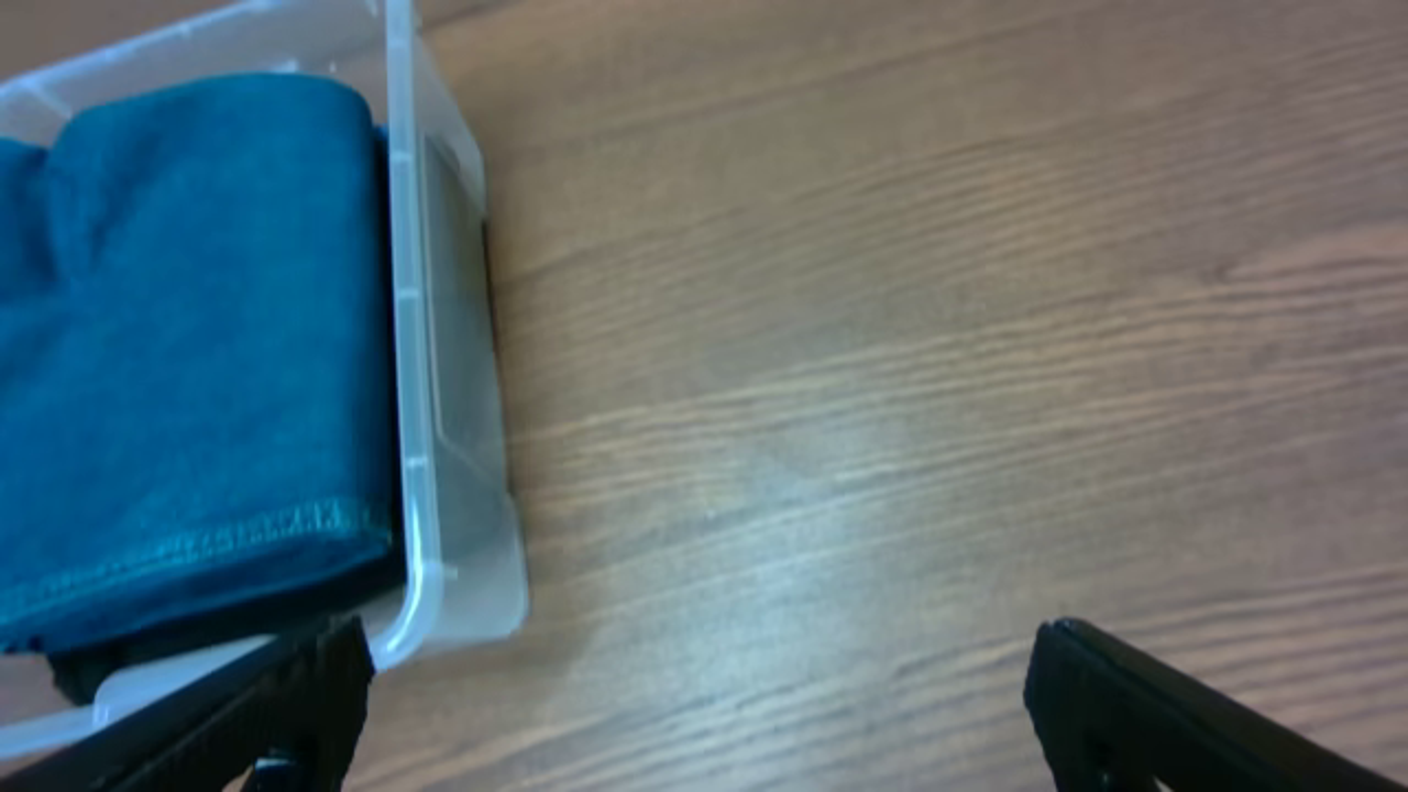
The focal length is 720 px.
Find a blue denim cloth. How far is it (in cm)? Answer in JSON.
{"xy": [199, 392], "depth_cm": 32.6}
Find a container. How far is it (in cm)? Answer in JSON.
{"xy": [344, 40], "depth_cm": 42.9}
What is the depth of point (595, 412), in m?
0.427
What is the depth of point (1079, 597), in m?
0.341
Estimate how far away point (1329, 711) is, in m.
0.307
